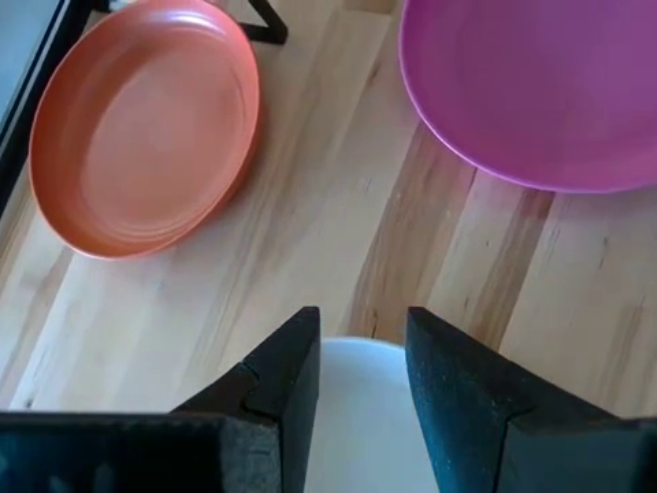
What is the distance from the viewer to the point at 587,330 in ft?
0.745

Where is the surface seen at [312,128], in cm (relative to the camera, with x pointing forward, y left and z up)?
(30.2, 1.1, 8.0)

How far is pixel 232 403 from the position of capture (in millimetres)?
61

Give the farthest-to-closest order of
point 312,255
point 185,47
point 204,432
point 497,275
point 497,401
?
1. point 185,47
2. point 312,255
3. point 497,275
4. point 497,401
5. point 204,432

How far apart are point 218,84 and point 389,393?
24.6cm

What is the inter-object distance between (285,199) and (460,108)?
12.3cm

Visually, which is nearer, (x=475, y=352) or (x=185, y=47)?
(x=475, y=352)

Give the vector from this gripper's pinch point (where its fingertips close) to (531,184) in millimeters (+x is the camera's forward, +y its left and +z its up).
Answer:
(115, -93, 52)

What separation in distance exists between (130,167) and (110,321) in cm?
11.7

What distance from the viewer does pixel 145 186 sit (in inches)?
13.01

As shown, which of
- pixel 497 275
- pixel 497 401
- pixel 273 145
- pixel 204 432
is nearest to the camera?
pixel 204 432

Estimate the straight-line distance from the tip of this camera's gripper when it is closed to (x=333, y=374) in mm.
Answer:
152

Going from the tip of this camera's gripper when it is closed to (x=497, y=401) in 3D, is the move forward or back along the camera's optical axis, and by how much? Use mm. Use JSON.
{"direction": "back", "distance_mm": 47}

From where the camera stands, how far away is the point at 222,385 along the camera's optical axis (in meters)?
0.066

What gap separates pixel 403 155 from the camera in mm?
277

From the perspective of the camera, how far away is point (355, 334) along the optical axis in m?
0.265

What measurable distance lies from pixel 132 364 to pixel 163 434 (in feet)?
1.019

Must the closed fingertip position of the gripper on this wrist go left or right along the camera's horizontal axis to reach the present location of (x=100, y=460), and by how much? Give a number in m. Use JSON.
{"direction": "left", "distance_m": 0.028}

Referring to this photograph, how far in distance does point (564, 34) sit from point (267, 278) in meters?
0.232

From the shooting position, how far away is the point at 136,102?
0.350 m

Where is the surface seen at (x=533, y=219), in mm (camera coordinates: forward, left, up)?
(246, -114, 15)

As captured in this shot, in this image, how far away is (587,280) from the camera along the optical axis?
23.2 centimetres

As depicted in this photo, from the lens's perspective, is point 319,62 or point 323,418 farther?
point 319,62

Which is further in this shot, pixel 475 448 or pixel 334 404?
pixel 334 404

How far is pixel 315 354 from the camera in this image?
0.284 ft

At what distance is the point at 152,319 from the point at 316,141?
17.0 centimetres

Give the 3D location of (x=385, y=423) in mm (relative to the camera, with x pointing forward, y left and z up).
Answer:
(246, -32, -99)
